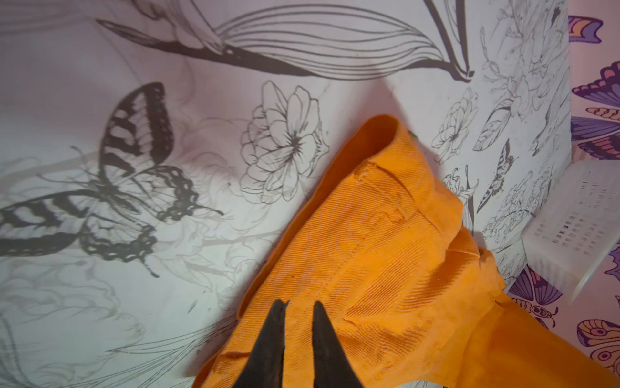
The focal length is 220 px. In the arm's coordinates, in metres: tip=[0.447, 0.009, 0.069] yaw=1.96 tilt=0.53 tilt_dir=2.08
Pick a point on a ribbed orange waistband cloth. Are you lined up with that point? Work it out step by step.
Ribbed orange waistband cloth: pixel (386, 252)
Going straight down, the gripper lands at: (256, 243)
Error right in the picture ≈ 0.094 m
Error up in the picture ≈ -0.026 m
Picture right, in the arm's axes = (cos(yaw), sin(yaw)) = (cos(1.96), sin(1.96)) = (-0.379, 0.925)
Picture up, in the arm's axes = (-sin(yaw), cos(yaw)) = (-0.925, -0.379)
Move = error right · picture right + error up · picture up = 0.094 · (-0.379, 0.925) + (-0.026) · (-0.925, -0.379) = (-0.012, 0.097) m
Goal = tip + move = (0.447, 0.009) + (-0.012, 0.097) = (0.435, 0.106) m
Distance to move = √((-0.012)² + 0.097²) = 0.098 m
Lined up (within 0.02 m)? 0.098 ≥ 0.02, so no
